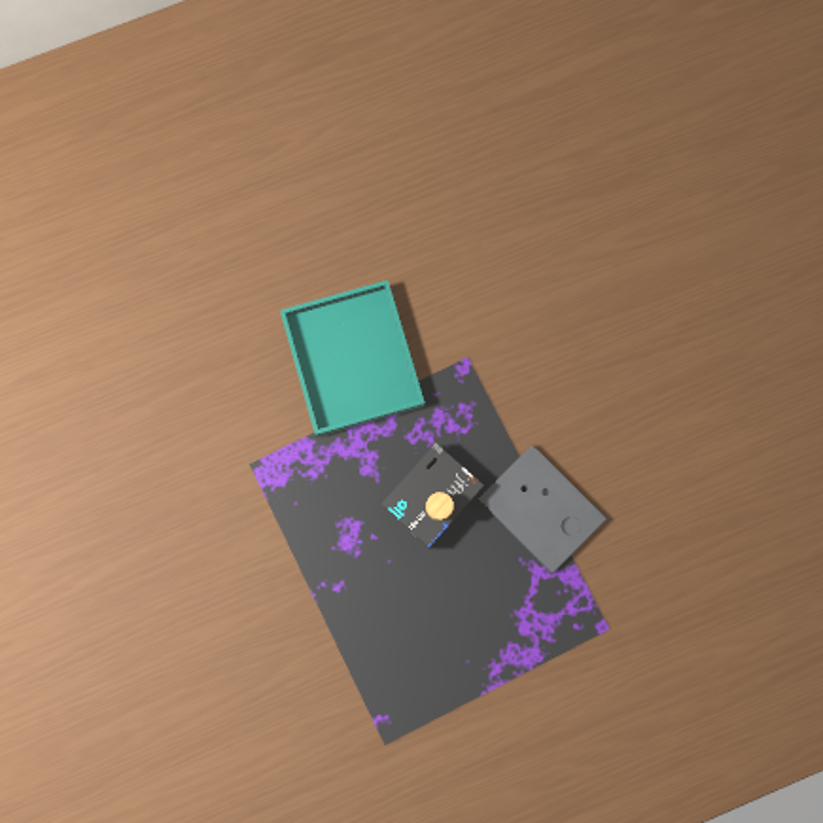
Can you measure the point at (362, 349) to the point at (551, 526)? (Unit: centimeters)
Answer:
Roughly 29.6 cm.
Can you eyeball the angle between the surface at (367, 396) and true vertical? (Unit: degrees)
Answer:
Roughly 90°.
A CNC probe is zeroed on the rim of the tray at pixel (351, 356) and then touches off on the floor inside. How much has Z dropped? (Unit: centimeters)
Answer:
Roughly 1.6 cm.
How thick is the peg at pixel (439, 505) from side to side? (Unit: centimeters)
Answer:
Roughly 2.9 cm.
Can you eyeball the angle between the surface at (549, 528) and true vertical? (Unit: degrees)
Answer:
Roughly 90°.
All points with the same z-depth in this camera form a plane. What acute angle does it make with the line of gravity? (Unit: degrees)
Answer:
Roughly 80°.
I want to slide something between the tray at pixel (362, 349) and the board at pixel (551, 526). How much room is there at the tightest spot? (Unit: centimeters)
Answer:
Roughly 11.8 cm.
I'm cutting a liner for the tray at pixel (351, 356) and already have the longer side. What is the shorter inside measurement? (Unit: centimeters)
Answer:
Roughly 11.9 cm.
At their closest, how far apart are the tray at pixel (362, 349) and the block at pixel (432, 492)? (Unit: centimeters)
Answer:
Roughly 4.8 cm.
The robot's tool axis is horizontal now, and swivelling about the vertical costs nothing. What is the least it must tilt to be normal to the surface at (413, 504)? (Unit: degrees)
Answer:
Roughly 90°.
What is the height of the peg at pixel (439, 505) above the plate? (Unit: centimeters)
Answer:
Roughly 2.4 cm.
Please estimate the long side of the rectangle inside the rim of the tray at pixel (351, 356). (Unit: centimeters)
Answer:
Roughly 14.0 cm.
